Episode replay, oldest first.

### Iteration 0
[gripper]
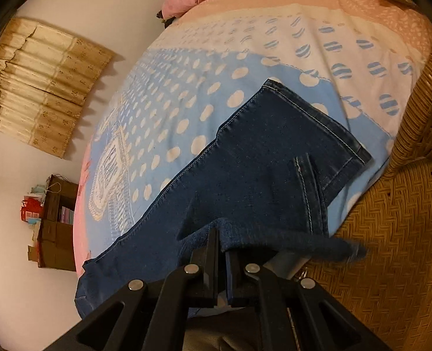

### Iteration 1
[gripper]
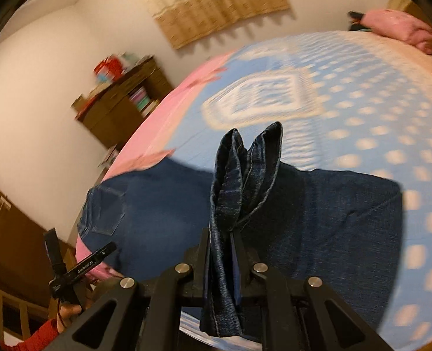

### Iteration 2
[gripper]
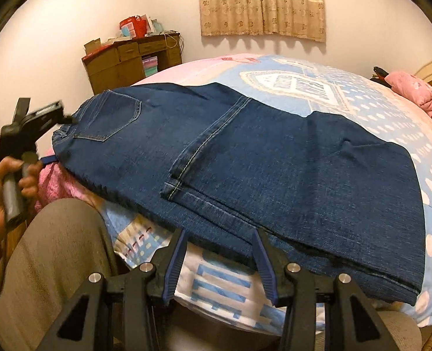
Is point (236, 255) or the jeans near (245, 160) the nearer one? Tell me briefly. Closer: point (236, 255)
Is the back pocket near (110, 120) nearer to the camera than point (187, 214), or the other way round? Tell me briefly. Point (187, 214), it seems.
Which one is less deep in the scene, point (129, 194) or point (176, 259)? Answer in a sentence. Point (176, 259) is nearer the lens.
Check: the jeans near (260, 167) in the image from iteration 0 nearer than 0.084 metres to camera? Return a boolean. False
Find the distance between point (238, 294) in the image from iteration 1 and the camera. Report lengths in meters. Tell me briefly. Somewhere near 0.060 metres.
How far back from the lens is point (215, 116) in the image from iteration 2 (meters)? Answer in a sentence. Its depth is about 0.230 metres.
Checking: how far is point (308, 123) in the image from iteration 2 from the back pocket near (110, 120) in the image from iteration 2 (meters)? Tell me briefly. Somewhere around 0.301 metres.
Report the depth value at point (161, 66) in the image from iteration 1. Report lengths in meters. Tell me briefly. Depth: 2.102 metres.
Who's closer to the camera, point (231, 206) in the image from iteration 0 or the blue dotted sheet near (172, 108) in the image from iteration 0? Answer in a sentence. Pretty sure it's point (231, 206) in the image from iteration 0.
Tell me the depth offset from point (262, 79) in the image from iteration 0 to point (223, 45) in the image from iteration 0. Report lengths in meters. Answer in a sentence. Depth difference is 0.117 metres.
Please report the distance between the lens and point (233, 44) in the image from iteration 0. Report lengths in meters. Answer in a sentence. That's 0.306 metres.
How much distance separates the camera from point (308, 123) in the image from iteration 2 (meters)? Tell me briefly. 0.201 metres.
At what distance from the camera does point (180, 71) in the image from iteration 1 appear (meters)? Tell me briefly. 2.151 metres.
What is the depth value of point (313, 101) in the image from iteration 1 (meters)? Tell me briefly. 0.326 metres from the camera.
